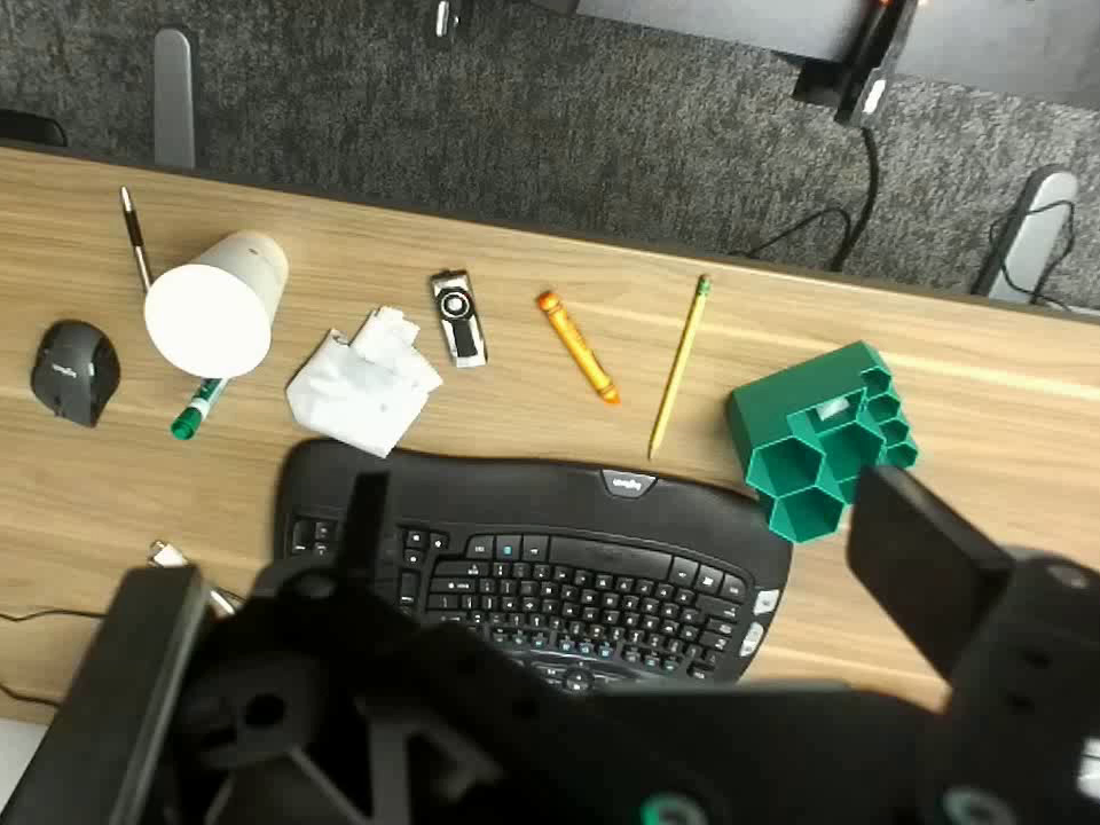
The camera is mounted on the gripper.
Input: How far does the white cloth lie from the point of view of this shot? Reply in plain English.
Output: Measured from the camera, the white cloth is 71.6 cm away.
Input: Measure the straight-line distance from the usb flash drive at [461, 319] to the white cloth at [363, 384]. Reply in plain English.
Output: A straight line from the usb flash drive to the white cloth would be 10.5 cm long.
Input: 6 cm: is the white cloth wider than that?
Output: Yes
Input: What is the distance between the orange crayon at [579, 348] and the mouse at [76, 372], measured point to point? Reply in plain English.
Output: The distance of the orange crayon from the mouse is about 42.0 cm.
